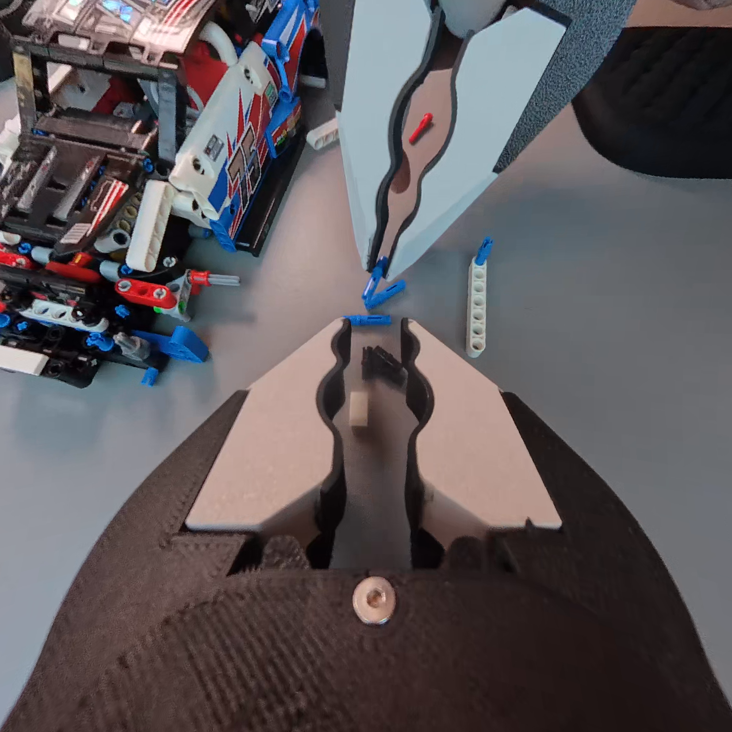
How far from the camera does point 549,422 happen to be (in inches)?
6.40

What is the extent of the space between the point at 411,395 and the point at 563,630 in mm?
68

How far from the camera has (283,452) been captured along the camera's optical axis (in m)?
0.079

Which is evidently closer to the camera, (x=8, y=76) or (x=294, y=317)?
(x=294, y=317)

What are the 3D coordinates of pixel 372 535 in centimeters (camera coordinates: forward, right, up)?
(14.7, 0.3, -6.9)

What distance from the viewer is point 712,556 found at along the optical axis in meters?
0.143

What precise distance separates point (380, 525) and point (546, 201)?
20.3 cm

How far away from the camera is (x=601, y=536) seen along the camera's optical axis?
0.202ft

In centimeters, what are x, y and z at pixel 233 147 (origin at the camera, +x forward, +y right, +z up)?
(17.1, -6.3, 10.6)

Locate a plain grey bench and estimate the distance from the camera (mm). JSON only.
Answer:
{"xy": [641, 391], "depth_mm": 167}

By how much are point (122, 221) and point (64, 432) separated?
96mm

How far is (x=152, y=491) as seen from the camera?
0.232 feet

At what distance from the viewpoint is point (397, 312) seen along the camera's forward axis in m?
0.182

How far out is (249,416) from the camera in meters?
0.088

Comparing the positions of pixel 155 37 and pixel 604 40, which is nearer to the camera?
pixel 604 40

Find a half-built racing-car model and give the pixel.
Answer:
(145,124)

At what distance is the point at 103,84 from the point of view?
0.200 meters

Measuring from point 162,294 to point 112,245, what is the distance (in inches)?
1.06

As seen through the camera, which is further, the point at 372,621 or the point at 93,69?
the point at 93,69
